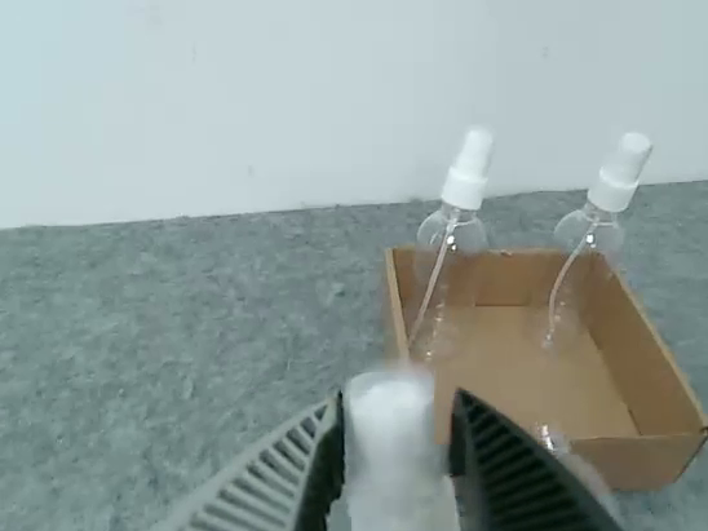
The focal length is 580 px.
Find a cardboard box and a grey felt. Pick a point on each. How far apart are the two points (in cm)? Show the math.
Cardboard box: pixel (618, 394), depth ~ 41.2 cm
Grey felt: pixel (162, 341), depth ~ 41.5 cm
Offset across the image ~ 32.5 cm
Depth offset = 41.5 - 41.2 = 0.3 cm
Distance = sqrt(offset across the image**2 + depth offset**2) = sqrt(32.5**2 + 0.3**2) = 32.5 cm
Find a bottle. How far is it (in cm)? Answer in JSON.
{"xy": [452, 238], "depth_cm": 37.5}
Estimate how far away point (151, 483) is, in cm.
34.1
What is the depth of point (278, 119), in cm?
49.7
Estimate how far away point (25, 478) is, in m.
0.335
